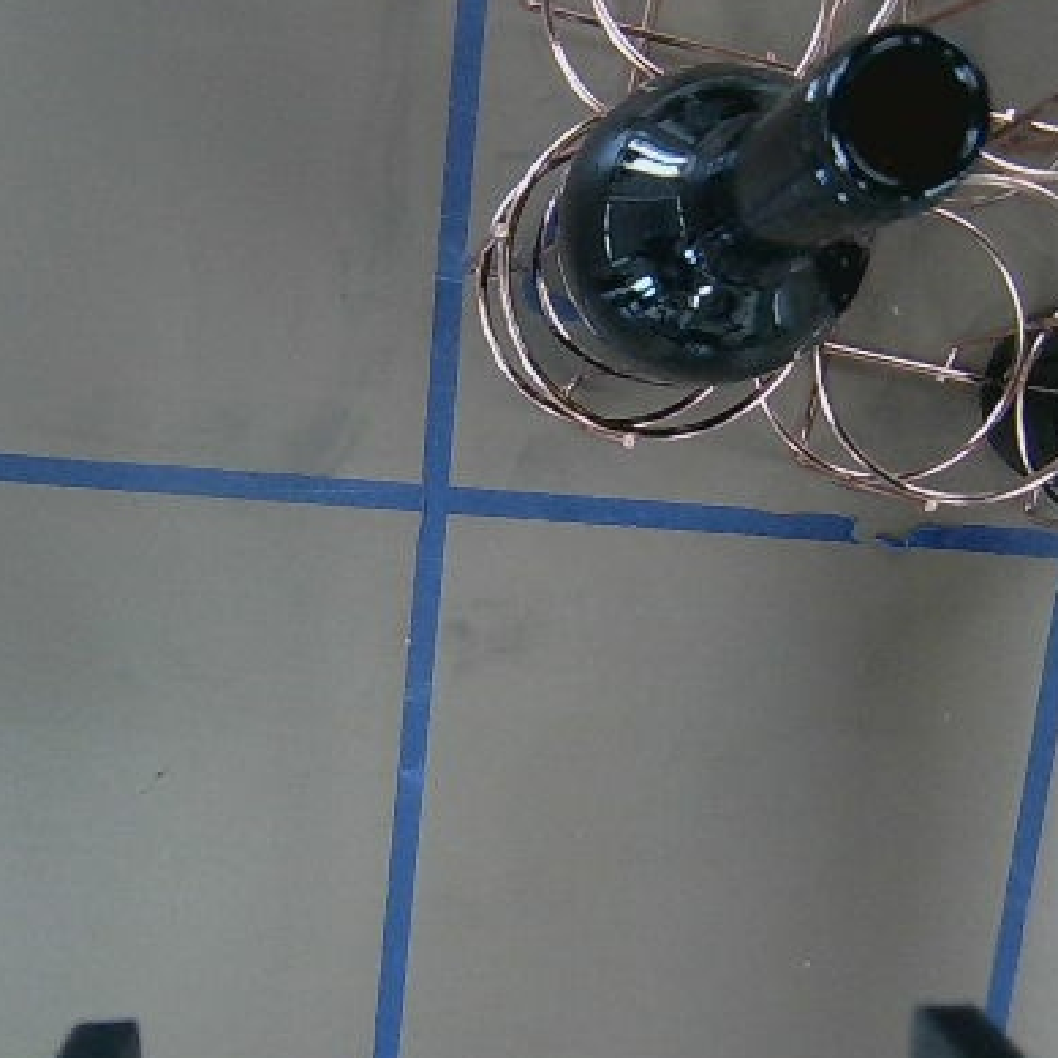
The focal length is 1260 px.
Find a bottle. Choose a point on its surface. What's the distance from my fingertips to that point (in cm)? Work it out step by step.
Where the fingertips would meet: pixel (519, 1041), depth ≈ 16.0 cm
Bottle: pixel (724, 202), depth ≈ 24.7 cm
Forward = object depth - fingertip depth = 24.7 - 16.0 = 8.7 cm
Right of the fingertips ≈ 4.6 cm
Down from the fingertips ≈ -13.2 cm
Total distance = sqrt(forward^2 + right^2 + down^2) = sqrt(8.7^2 + 4.6^2 + (-13.2)^2) = 16.5 cm
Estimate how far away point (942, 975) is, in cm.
48.9
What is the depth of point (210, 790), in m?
0.466
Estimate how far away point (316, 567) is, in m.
0.454
